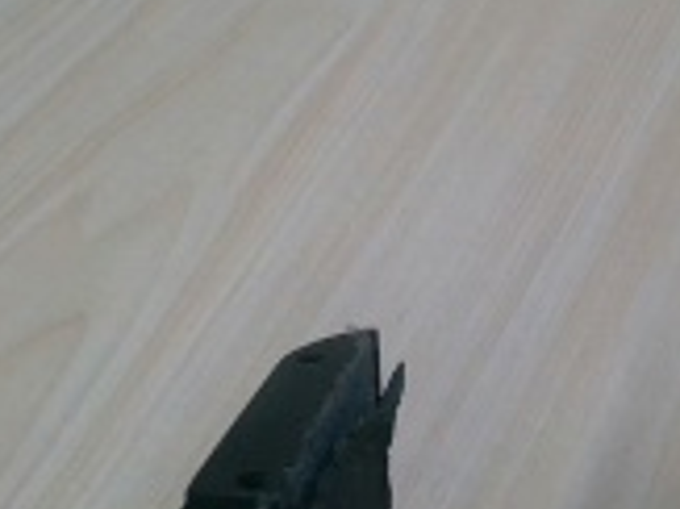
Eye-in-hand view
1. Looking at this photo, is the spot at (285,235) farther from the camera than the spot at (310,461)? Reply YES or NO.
YES
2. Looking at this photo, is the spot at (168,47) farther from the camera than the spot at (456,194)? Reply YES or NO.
YES
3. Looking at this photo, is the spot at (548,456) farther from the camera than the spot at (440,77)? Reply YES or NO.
NO
